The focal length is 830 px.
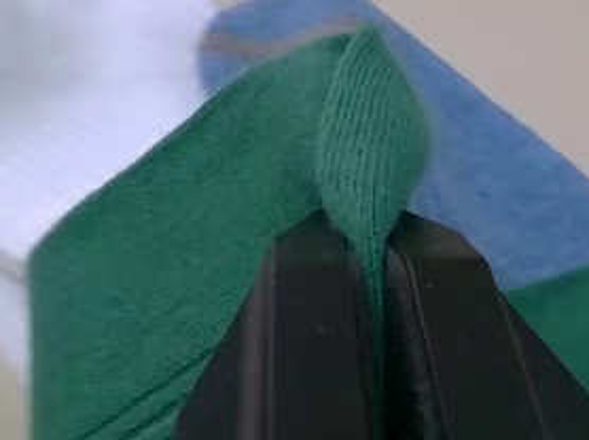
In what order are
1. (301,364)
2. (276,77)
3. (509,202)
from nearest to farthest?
(301,364)
(276,77)
(509,202)

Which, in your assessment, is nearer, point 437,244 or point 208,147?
point 437,244

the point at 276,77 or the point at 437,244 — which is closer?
the point at 437,244

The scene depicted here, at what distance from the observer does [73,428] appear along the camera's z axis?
104 millimetres

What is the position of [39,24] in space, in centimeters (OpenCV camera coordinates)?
(-5.6, -4.3, 17.7)

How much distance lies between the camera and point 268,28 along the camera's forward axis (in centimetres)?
19.2

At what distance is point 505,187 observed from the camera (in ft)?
0.569

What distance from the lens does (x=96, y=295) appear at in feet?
0.385

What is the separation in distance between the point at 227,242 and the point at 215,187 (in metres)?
0.010

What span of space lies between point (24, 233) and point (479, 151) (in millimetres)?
96

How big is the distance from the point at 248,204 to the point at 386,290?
0.112ft

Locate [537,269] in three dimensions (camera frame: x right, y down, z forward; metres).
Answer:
(0.045, 0.009, 0.157)

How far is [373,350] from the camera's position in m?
0.075

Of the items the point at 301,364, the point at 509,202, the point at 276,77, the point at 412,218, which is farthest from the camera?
the point at 509,202

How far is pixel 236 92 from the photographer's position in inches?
4.67

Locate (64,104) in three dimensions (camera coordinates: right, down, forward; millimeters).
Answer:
(-47, -23, 167)

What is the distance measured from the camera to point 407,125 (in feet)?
0.321

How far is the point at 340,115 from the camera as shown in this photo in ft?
0.316

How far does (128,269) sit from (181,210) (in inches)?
0.44

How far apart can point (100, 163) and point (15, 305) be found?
0.032m

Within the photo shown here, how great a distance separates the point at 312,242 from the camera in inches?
3.09

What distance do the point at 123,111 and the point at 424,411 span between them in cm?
12.2

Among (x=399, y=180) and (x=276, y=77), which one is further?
(x=276, y=77)
